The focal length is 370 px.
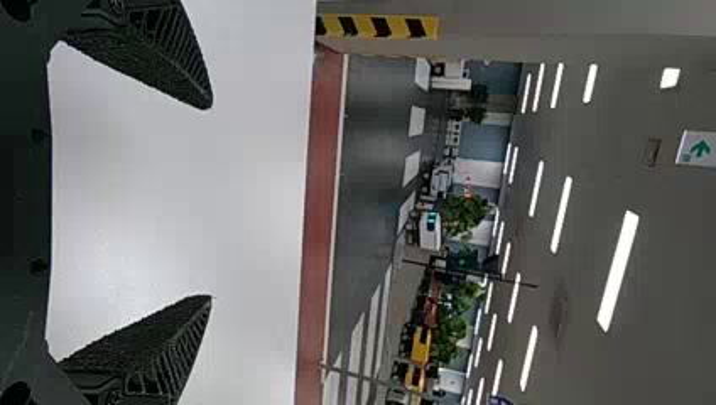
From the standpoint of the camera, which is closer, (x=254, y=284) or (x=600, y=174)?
(x=254, y=284)

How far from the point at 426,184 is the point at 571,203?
4.60 m

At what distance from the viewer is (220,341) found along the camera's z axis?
0.45 metres

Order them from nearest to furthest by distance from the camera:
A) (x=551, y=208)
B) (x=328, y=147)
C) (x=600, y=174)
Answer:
(x=328, y=147) < (x=600, y=174) < (x=551, y=208)

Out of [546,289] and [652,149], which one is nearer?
[652,149]

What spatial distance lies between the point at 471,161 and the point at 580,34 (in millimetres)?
13926

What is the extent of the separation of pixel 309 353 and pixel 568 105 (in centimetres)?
622.8

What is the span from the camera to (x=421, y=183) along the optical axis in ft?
30.18

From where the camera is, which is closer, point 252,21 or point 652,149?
point 252,21

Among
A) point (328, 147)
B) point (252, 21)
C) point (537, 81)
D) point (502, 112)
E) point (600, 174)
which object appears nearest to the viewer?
point (252, 21)

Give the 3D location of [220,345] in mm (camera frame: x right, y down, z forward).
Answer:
(-169, 177, 447)

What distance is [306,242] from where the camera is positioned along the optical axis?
9.765 ft

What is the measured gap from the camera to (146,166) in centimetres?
30.9

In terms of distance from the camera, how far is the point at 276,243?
0.54m

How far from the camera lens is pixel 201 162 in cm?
36.9

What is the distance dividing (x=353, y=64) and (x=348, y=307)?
2.73m

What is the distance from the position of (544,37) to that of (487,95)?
13308 millimetres

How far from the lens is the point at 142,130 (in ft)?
0.99

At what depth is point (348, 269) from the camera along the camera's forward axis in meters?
4.17

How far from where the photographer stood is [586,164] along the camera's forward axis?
5.17 m

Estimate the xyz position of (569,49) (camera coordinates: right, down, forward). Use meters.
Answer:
(1.180, -0.844, 2.019)

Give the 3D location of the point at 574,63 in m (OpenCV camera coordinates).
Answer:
(1.395, -0.888, 2.333)

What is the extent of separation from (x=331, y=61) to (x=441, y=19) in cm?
120.9
